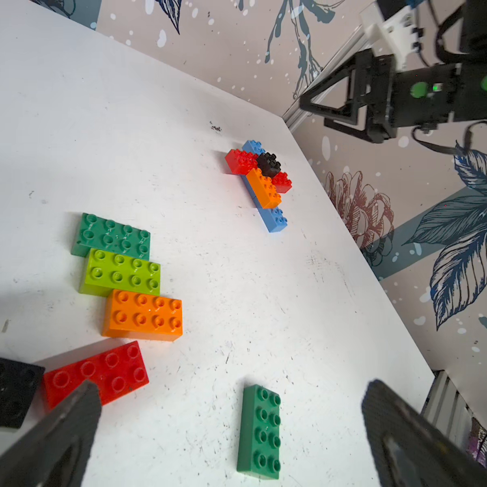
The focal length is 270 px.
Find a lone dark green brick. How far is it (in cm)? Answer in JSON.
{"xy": [259, 430], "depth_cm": 24.3}
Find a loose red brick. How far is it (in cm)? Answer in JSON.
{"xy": [113, 370], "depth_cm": 19.7}
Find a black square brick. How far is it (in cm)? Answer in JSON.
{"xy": [1, 392], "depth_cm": 15.5}
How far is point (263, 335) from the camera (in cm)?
33.2
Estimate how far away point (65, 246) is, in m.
0.240
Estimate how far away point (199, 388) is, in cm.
25.2
